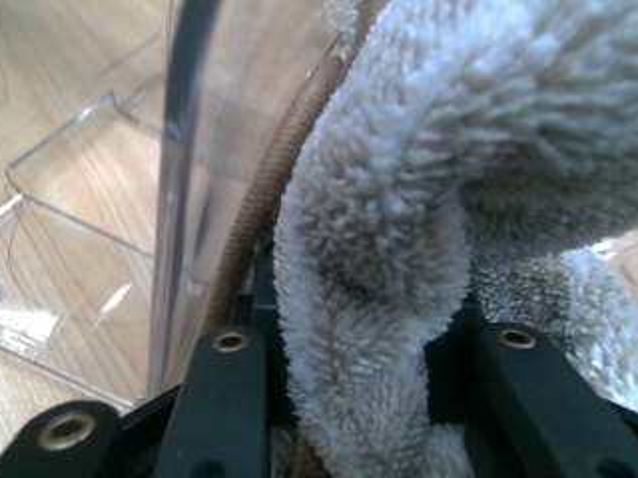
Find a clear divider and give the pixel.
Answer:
[180, 150]

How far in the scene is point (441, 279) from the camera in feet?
0.213

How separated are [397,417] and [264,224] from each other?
1.87 inches

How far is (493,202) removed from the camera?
2.41 inches

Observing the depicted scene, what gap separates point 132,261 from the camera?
0.144 meters

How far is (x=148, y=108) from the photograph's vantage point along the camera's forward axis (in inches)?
7.43

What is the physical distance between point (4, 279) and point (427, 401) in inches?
4.91

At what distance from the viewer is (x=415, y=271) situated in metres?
0.063

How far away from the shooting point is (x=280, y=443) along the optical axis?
0.075m

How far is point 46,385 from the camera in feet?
0.377

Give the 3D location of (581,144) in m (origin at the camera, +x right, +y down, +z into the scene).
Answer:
(0.031, -0.011, 0.051)

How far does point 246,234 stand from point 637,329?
0.081 metres

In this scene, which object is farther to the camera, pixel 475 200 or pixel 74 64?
pixel 74 64

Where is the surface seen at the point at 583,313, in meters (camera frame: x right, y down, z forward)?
(0.052, 0.015, 0.085)

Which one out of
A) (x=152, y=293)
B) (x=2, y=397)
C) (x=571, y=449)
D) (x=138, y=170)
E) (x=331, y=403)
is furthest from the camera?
(x=138, y=170)

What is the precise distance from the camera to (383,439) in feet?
0.222

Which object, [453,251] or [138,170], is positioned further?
[138,170]

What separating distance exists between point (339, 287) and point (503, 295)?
0.136 ft

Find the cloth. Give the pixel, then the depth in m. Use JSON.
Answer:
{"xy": [537, 120], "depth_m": 0.049}
